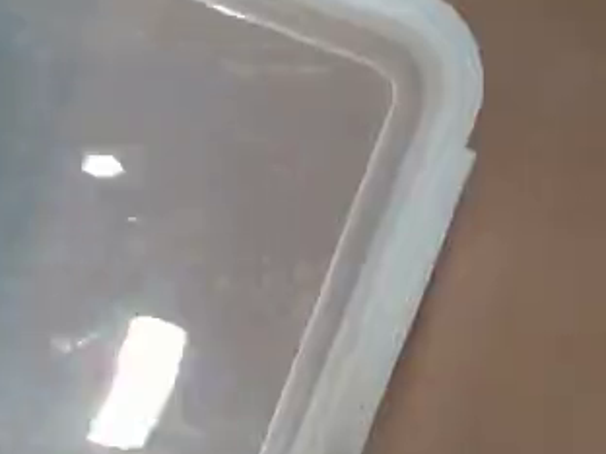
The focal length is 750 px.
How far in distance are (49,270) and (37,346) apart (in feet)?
0.08

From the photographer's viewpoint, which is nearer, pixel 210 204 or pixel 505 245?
pixel 210 204

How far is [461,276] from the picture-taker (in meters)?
0.29

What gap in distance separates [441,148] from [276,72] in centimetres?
9.2

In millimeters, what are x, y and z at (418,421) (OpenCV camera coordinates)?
(47, 79, 300)

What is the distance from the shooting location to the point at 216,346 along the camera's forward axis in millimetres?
252

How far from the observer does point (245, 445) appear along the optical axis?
0.26 m

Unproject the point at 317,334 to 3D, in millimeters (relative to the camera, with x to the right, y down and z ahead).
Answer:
(5, 37, 259)

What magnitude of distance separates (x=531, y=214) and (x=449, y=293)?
1.76 inches

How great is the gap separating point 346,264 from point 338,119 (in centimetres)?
4.9

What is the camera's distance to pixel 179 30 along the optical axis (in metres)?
0.23

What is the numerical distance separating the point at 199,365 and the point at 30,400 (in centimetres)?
5.4

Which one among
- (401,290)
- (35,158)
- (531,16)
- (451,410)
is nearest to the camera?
(401,290)

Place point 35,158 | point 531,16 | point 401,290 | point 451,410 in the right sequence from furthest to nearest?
point 451,410, point 531,16, point 35,158, point 401,290

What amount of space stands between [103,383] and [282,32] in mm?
126

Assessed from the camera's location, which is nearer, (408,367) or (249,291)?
(249,291)

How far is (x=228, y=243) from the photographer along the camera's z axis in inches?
9.76

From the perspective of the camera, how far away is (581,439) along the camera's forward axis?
30.4cm

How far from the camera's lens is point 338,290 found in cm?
25.6

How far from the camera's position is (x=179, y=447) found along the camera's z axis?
0.25m

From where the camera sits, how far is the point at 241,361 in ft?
0.83

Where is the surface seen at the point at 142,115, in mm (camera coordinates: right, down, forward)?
(-49, -35, 238)

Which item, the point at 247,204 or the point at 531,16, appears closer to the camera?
the point at 247,204
